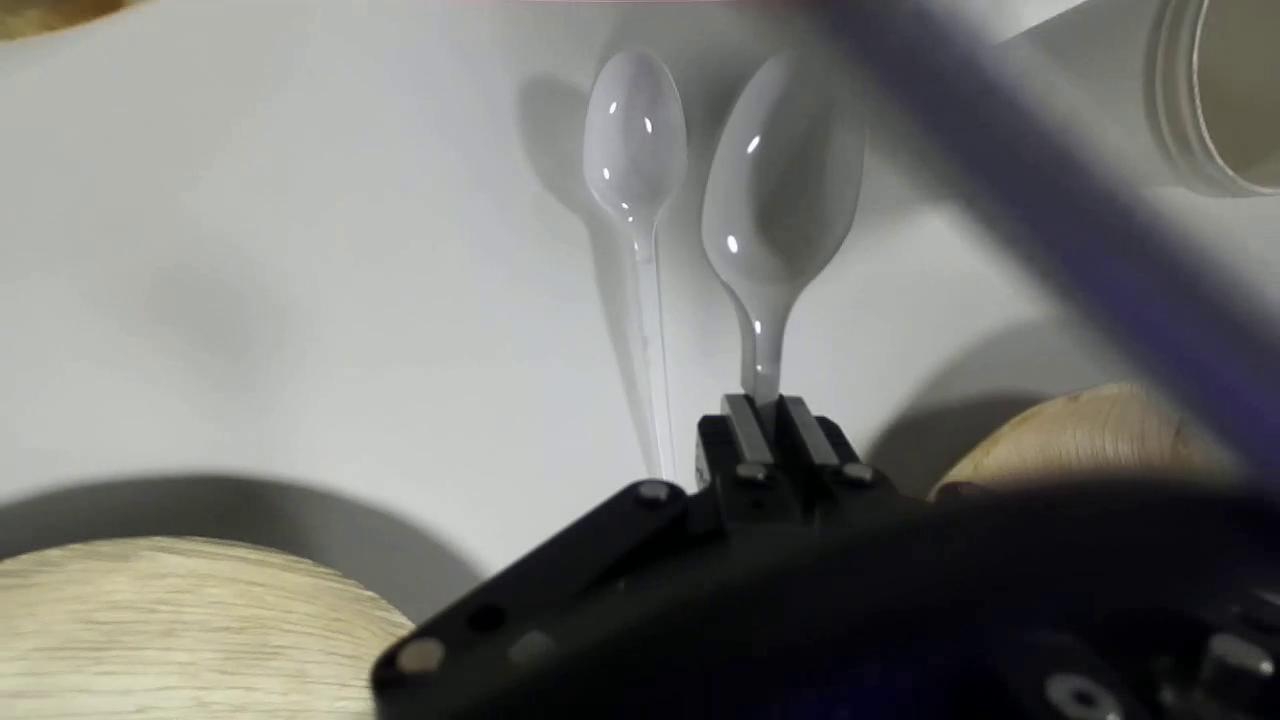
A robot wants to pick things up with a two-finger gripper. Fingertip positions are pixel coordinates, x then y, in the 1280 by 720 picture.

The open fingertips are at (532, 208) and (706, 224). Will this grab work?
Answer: No

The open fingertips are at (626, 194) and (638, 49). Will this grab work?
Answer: No

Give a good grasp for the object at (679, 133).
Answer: [[548, 143], [704, 144]]

